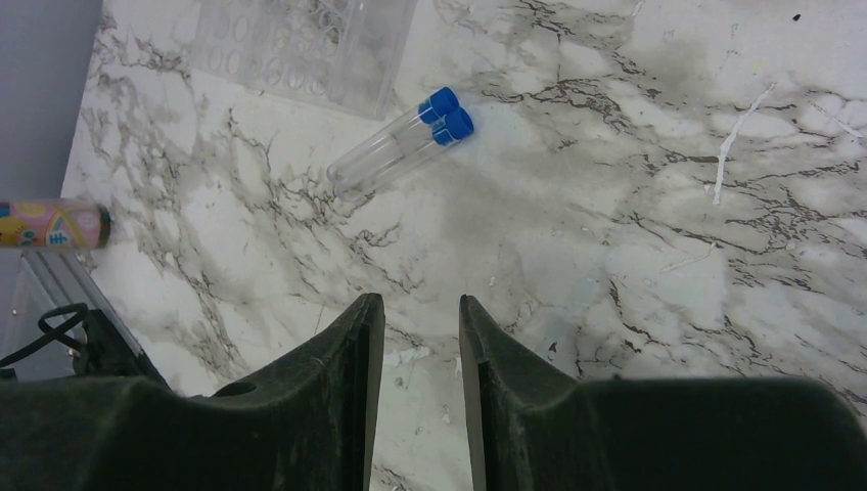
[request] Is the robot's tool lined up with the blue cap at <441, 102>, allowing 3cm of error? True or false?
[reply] true
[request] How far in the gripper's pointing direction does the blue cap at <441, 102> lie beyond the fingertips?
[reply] Roughly 100mm ahead of the tips.
